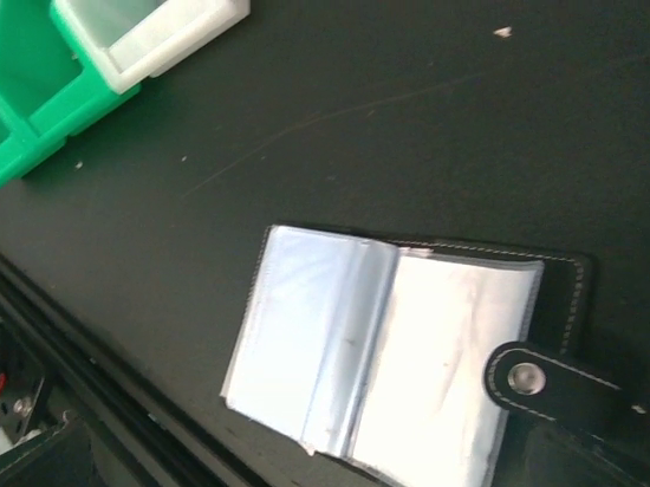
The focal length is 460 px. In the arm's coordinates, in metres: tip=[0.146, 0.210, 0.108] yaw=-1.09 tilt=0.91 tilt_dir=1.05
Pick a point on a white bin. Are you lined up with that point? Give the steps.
White bin: at (134, 40)
Spot straight below the gripper: (450, 433)
Gap right in the image ~ -0.184 m
Gap up in the image ~ 0.253 m
Image right, in the arm's axes = (cos(yaw), sin(yaw)) = (cos(-1.09), sin(-1.09)) = (0.462, -0.887)
Image up, in the arm's axes = (-sin(yaw), cos(yaw)) = (0.887, 0.462)
Move = gap right * image right + gap up * image up = -0.184 * (0.462, -0.887) + 0.253 * (0.887, 0.462) = (0.139, 0.280) m
New position = tip + move = (0.146, 0.210) + (0.139, 0.280) = (0.285, 0.490) m
Length of the move = sqrt(0.139**2 + 0.280**2) = 0.313 m
Lined up (within 0.02 m)? 0.313 >= 0.02, so no
